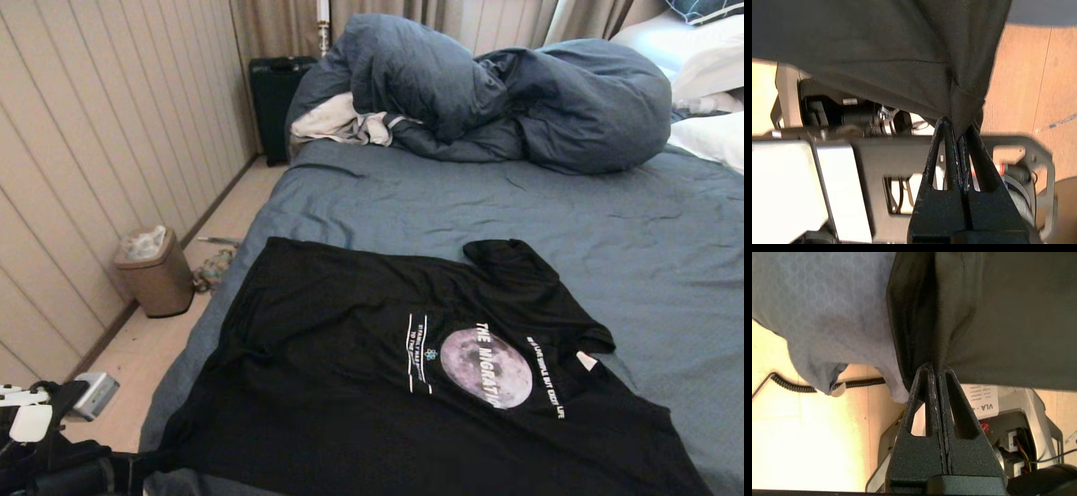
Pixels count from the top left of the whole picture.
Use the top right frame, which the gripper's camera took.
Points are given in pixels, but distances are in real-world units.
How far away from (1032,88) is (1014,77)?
66 mm

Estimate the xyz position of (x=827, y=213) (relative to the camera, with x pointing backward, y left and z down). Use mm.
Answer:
(-323, 123, 131)

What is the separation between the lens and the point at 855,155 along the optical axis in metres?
0.28

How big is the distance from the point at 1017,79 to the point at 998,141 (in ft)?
1.72

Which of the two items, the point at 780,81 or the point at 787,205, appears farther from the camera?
the point at 780,81

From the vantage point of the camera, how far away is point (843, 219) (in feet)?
1.04

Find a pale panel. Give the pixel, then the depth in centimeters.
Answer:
(769, 190), 31.1 centimeters

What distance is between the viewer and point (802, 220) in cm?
32.2

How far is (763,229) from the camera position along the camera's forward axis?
1.047 ft

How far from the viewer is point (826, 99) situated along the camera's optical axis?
24.81 inches

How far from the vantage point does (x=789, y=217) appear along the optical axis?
32.0cm

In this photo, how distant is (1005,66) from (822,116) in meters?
0.57

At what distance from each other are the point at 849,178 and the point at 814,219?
95 mm

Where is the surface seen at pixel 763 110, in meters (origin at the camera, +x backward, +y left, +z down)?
(-0.988, 0.637, -0.047)

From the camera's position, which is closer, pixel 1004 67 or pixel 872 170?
pixel 872 170

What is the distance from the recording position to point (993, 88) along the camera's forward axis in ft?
2.29

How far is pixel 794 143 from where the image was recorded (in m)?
0.32
